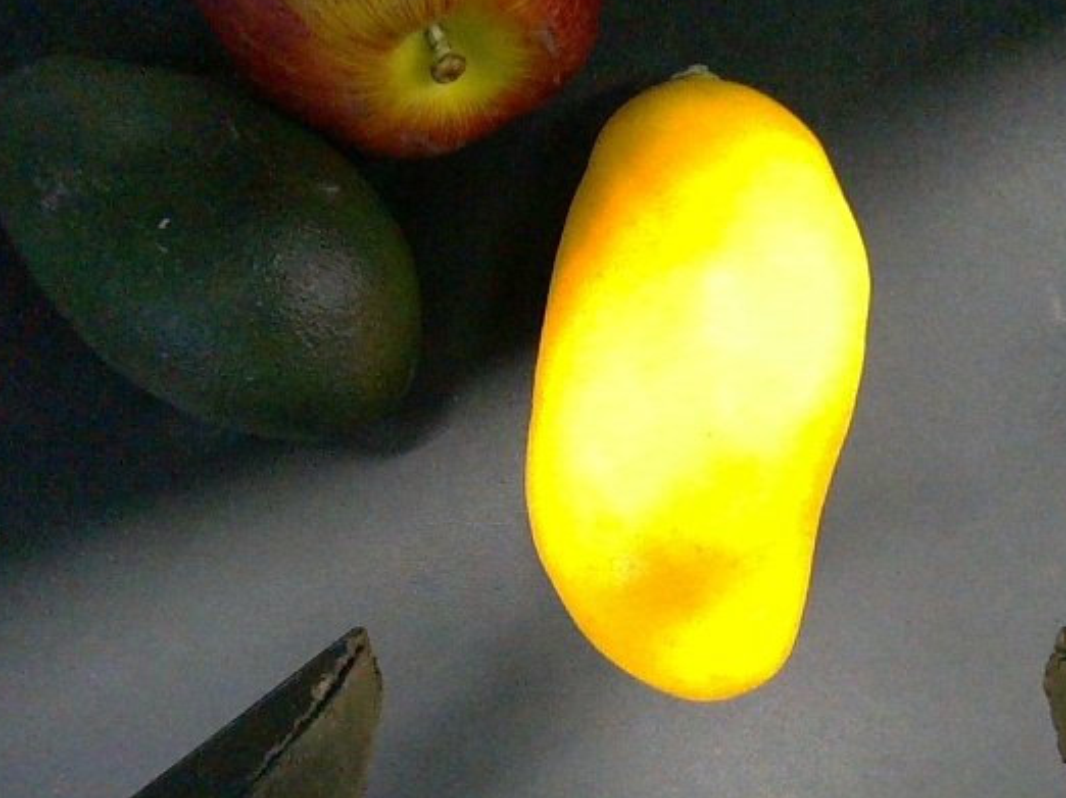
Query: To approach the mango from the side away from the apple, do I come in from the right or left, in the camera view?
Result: right
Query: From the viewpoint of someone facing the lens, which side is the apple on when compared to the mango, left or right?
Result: right
